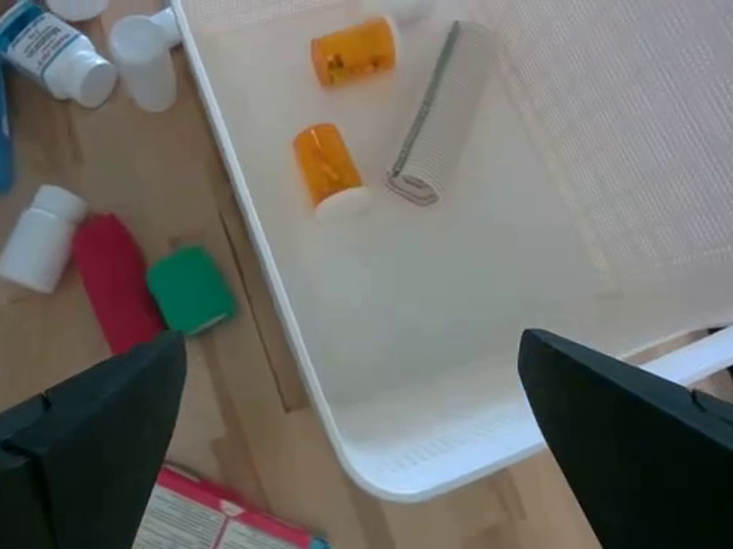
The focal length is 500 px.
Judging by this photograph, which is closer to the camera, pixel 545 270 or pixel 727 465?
pixel 727 465

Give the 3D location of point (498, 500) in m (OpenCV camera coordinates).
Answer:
(0.097, 0.169, 0.378)

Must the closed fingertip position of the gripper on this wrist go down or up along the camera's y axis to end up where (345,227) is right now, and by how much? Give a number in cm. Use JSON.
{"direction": "up", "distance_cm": 5.6}

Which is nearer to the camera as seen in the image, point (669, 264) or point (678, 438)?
point (678, 438)

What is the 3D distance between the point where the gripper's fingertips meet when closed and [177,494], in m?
0.275

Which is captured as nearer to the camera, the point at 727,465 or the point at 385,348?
the point at 727,465

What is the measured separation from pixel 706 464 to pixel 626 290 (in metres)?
0.393

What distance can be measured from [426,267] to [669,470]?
13.14 inches

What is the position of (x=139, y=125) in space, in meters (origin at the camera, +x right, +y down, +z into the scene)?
(-0.187, -0.123, 0.392)

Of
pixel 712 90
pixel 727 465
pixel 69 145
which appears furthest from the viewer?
pixel 69 145

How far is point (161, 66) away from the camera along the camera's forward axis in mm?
348

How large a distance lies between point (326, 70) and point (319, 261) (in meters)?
0.160

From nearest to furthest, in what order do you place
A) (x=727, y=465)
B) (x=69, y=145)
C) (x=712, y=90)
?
1. (x=727, y=465)
2. (x=712, y=90)
3. (x=69, y=145)

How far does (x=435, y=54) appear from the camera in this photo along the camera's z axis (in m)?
0.451

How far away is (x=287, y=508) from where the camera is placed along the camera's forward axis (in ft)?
1.137

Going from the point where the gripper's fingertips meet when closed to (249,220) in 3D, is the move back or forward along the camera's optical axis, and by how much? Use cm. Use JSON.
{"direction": "forward", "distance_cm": 6.4}

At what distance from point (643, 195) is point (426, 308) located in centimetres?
17.8

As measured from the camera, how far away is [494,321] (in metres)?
0.406

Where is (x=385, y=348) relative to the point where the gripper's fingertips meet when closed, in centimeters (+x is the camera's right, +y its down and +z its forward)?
(1.3, 3.8, 27.3)

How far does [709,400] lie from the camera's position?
0.078 m

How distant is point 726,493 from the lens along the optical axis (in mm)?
65

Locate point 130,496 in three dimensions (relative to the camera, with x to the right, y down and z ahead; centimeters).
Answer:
(-3.9, 3.7, 7.8)

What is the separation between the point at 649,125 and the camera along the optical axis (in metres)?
0.359

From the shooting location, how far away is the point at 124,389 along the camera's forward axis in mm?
75

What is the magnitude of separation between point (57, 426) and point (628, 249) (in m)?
0.428

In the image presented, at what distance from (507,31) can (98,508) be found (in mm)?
468

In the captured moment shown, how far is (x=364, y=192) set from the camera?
37.3cm
